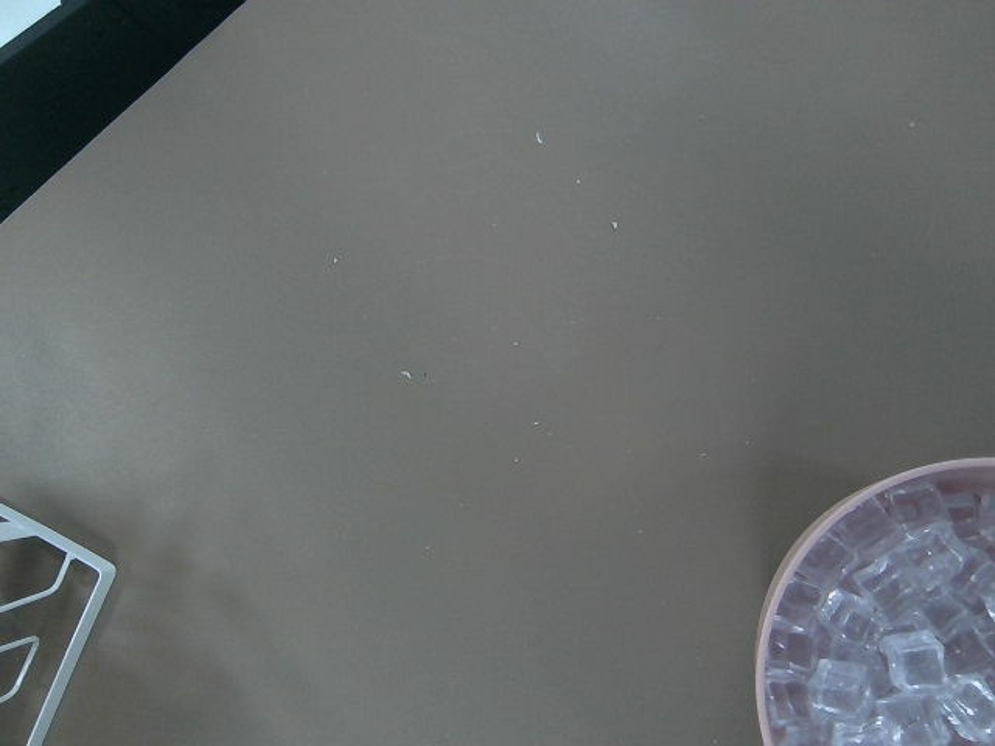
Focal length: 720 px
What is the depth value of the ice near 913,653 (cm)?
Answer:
Roughly 34.3 cm from the viewpoint.
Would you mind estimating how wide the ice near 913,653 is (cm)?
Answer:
That'd be about 2.5 cm.
